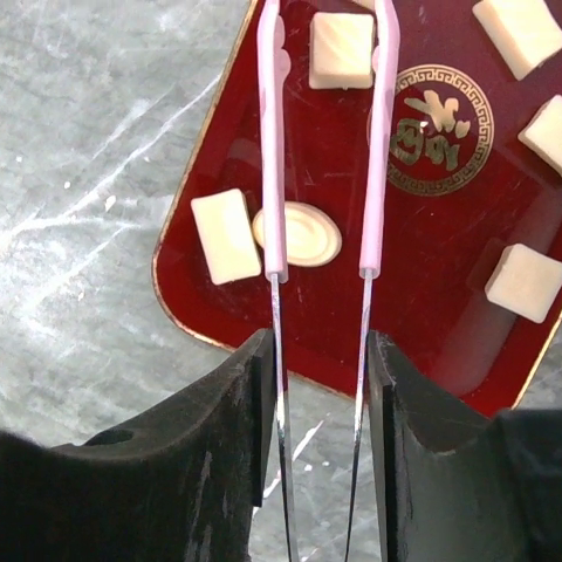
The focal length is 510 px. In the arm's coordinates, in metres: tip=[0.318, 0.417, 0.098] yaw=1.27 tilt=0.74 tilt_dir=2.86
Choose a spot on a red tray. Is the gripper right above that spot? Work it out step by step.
Red tray: pixel (477, 198)
Going straight down, the gripper lands at: (334, 295)
Error right in the image ~ 0.064 m
Error up in the image ~ 0.043 m
Image right, in the arm's axes = (cos(yaw), sin(yaw)) = (cos(1.27), sin(1.27)) = (0.296, 0.955)
Image up, in the arm's axes = (-sin(yaw), cos(yaw)) = (-0.955, 0.296)
Move = error right * image right + error up * image up = 0.064 * (0.296, 0.955) + 0.043 * (-0.955, 0.296) = (-0.022, 0.074) m
Target = tip + move = (0.318, 0.417) + (-0.022, 0.074) = (0.296, 0.491) m
Length of the move = sqrt((-0.022)**2 + 0.074**2) = 0.077 m
Lined up (within 0.02 m)? 0.077 >= 0.02, so no
